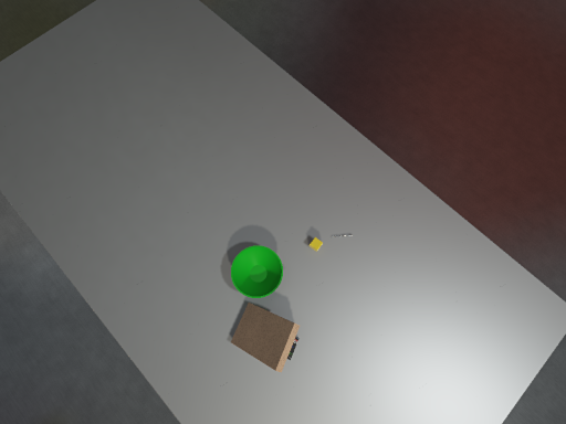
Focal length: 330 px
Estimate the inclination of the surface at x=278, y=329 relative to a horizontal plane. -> Approximately 40°
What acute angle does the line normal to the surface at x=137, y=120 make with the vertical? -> Approximately 0°
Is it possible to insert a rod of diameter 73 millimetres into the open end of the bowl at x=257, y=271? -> Yes
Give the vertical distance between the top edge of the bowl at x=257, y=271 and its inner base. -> Approximately 40 millimetres
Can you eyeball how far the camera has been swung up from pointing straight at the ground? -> Approximately 18°
